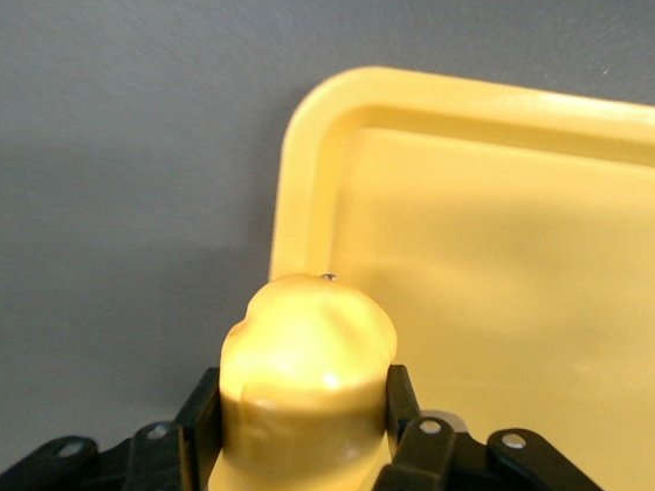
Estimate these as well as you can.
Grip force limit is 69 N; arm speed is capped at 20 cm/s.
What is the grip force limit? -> 69 N
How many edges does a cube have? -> 12 edges
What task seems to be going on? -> Gripping a lumpy yellow object by a tray
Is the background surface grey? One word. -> Yes
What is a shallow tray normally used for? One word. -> Holding
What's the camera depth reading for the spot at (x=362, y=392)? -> 13.8 cm
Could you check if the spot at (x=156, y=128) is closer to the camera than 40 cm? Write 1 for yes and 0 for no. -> 1
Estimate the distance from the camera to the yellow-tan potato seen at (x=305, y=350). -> 13.5 cm
